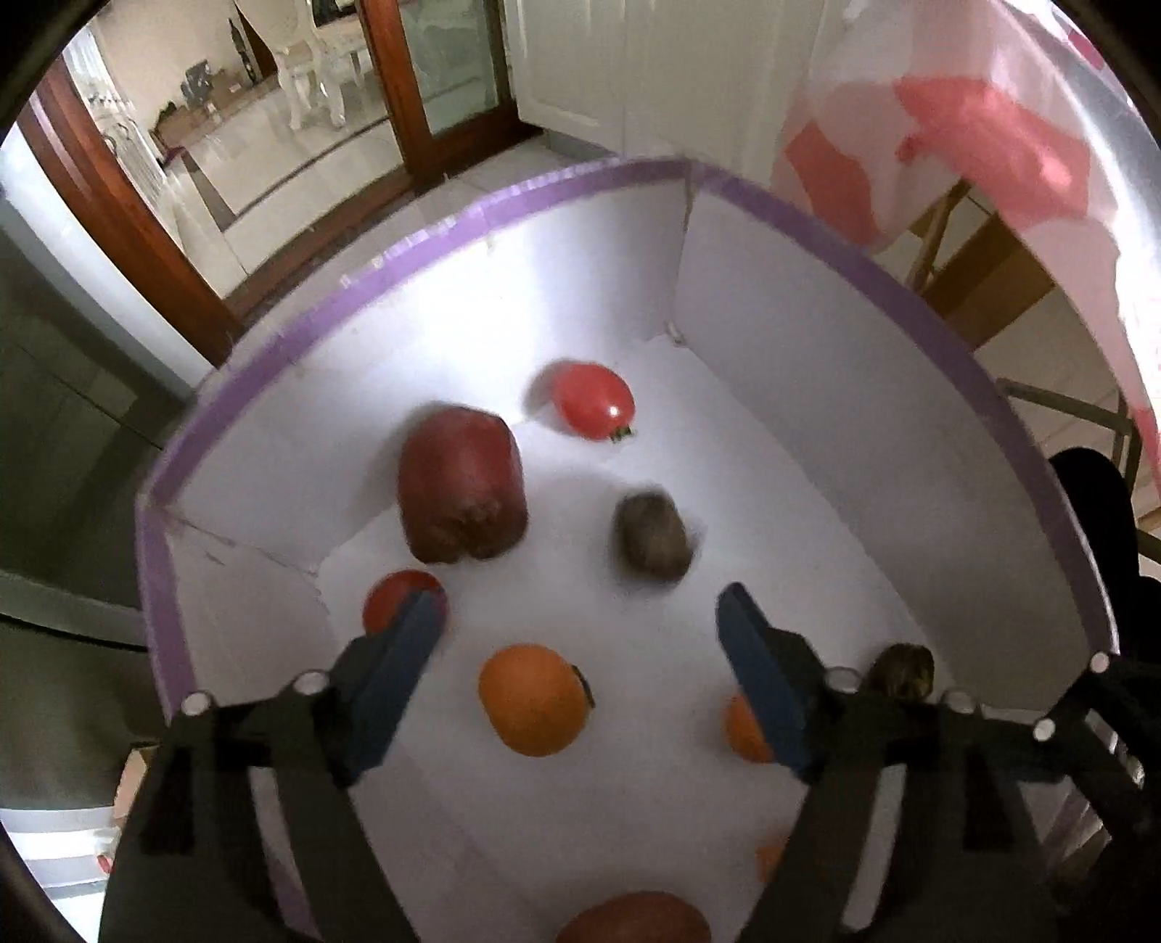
The breadth of the red fruit at column 590, row 397 is about 36 mm.
To fit around the dark brown wrinkled fruit at column 461, row 476, the fingers should spread 48 mm.
For the red-and-white checked plastic cloth versus the dark brown wrinkled fruit at column 461, row 476, closer to the camera is the red-and-white checked plastic cloth.
Measured point to point, the red-and-white checked plastic cloth at column 868, row 162 and the red fruit at column 590, row 397 are 143 mm apart.
The distance from the camera to the red fruit at column 590, row 397 is 188 mm.
